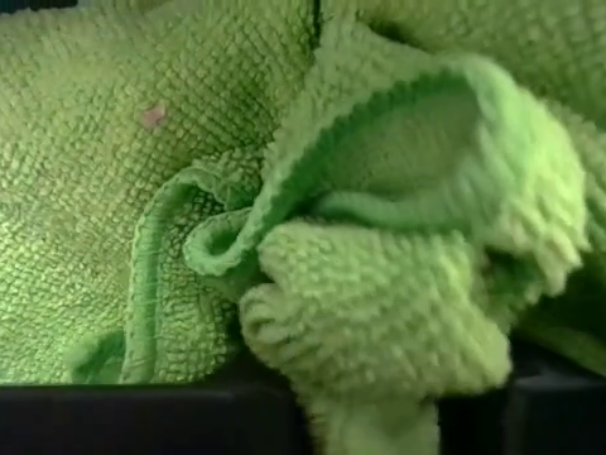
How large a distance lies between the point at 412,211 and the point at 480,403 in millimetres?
33

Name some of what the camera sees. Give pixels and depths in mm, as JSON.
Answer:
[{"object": "top towel", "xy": [368, 379], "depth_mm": 60}]

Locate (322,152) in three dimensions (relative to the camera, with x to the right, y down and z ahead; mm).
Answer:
(4, -14, 74)

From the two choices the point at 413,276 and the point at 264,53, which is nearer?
the point at 413,276

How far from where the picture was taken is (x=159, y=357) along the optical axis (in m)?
0.10

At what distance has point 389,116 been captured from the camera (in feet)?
0.23

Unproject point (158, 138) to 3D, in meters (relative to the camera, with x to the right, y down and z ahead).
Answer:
(-0.035, -0.022, 0.105)

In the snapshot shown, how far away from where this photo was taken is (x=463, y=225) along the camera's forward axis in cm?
6.0

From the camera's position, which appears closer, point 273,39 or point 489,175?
point 489,175

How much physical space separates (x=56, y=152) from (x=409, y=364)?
0.338 ft

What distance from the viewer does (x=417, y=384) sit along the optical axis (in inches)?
2.32

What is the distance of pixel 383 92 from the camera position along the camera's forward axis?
2.71 inches

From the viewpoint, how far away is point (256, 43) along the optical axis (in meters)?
0.10

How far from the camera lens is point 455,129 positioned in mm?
63

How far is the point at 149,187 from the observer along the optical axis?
10.8 centimetres

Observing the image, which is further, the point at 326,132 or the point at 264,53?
the point at 264,53

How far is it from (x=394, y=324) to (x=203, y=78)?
7.5 centimetres
